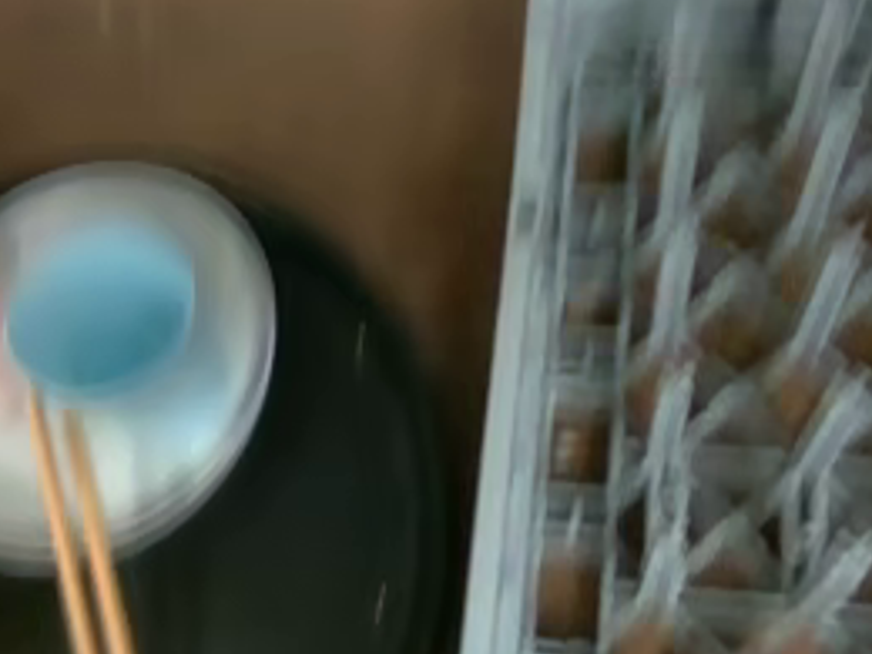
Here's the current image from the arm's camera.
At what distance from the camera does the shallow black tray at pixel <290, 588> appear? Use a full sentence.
The camera sees the shallow black tray at pixel <290, 588> at a depth of 447 mm.
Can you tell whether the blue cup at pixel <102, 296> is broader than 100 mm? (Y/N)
N
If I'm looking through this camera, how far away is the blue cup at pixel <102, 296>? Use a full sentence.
The blue cup at pixel <102, 296> appears at a camera distance of 448 mm.
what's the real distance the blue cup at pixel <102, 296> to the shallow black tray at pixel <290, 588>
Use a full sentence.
The distance from the blue cup at pixel <102, 296> to the shallow black tray at pixel <290, 588> is 142 mm.
